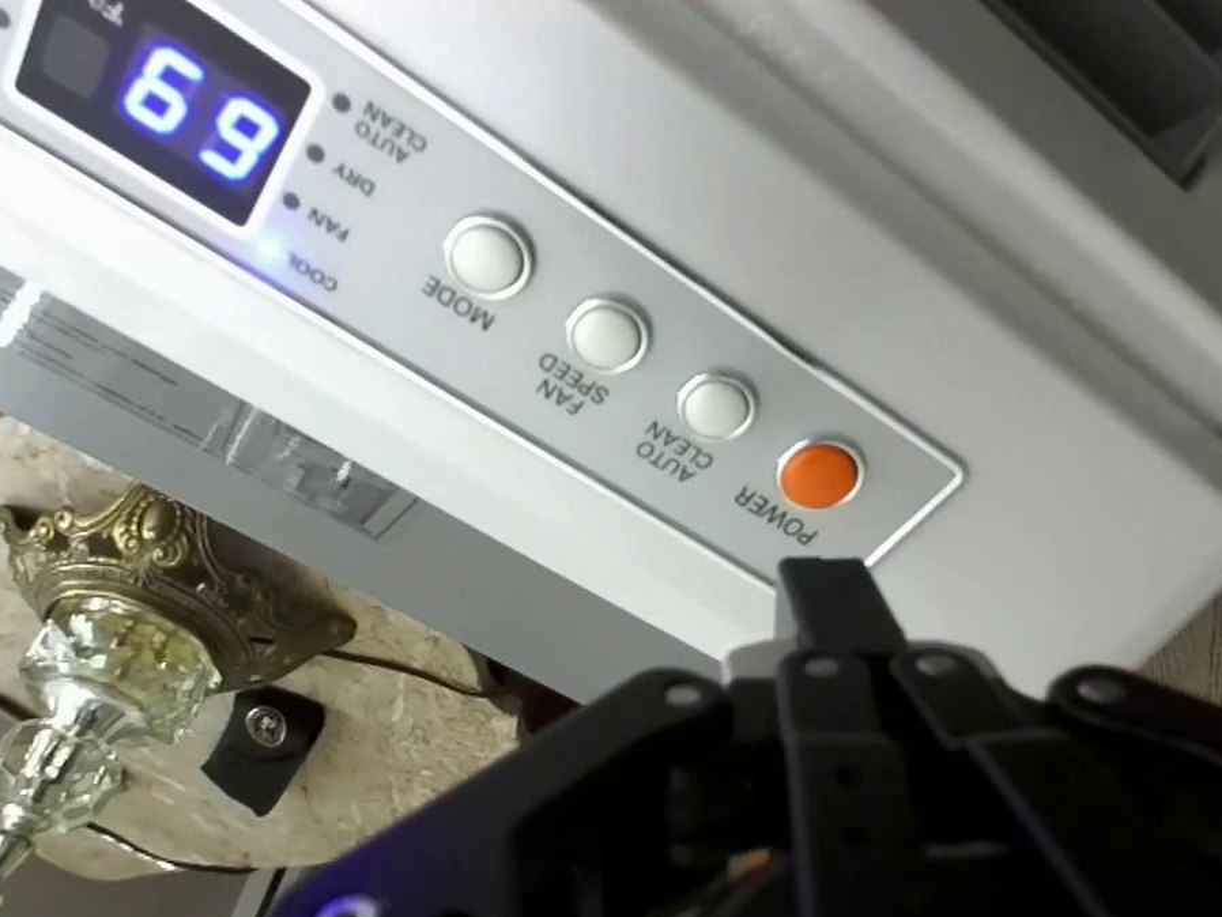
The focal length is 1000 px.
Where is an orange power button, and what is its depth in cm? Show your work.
Location: (819, 475)
Endpoints: (777, 474), (864, 474)
Apparent size = 864 - 777 = 87 px
Physical size: about 1.8 cm
Depth = focal length * physical size / apparent size = 1000 * 1.8 / 87 = 20.7 cm
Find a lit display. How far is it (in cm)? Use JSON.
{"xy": [196, 109], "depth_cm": 17.1}
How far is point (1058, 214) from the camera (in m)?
0.185
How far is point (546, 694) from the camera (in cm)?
84.7
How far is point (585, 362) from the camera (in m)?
0.194
